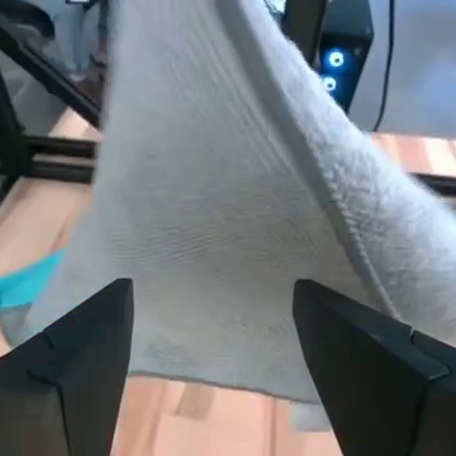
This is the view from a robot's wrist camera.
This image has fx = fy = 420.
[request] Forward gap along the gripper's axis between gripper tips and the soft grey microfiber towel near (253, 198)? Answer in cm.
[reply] 1.6 centimeters.
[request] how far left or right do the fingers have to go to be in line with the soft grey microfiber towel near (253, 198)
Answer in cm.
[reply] Right: 0.9 centimeters.
